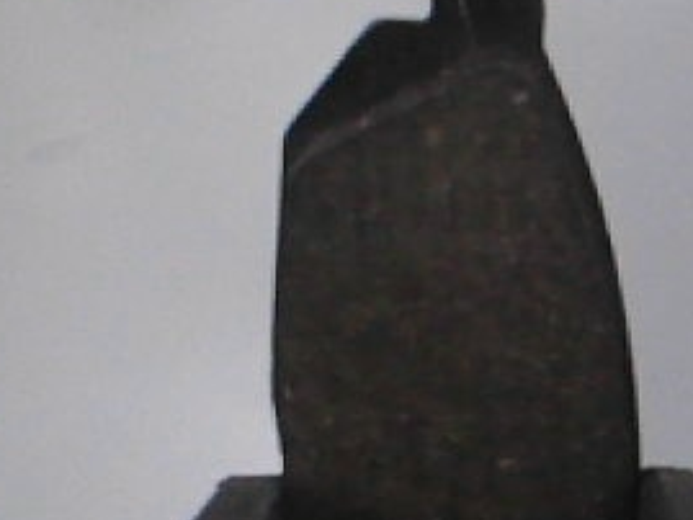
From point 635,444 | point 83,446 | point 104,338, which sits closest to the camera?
point 635,444

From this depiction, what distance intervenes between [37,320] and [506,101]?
5.676 feet

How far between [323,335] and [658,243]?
65.13 inches

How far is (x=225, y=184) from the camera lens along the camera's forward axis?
1.982m

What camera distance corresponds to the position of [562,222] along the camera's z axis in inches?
4.76

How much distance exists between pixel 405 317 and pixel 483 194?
14 millimetres

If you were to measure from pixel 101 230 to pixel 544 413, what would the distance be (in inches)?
73.24

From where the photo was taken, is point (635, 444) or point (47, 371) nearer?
point (635, 444)

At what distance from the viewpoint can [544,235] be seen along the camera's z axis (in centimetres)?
12.1

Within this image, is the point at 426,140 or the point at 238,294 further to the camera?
the point at 238,294

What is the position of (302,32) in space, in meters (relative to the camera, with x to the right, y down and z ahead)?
(-0.079, -0.416, 2.325)

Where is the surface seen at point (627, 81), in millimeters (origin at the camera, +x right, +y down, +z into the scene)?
(460, -294, 2051)

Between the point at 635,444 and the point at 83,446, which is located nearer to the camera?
the point at 635,444

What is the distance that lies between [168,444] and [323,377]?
4.811 ft

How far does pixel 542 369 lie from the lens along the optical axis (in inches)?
4.73

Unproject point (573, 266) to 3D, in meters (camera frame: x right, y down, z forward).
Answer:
(0.022, 0.001, 0.120)

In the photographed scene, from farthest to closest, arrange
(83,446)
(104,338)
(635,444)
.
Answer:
(104,338) → (83,446) → (635,444)

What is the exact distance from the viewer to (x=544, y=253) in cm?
12.1

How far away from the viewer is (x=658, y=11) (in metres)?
2.211

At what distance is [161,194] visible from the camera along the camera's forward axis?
78.21 inches

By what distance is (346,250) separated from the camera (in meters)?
0.123

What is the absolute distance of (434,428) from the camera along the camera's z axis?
122 millimetres
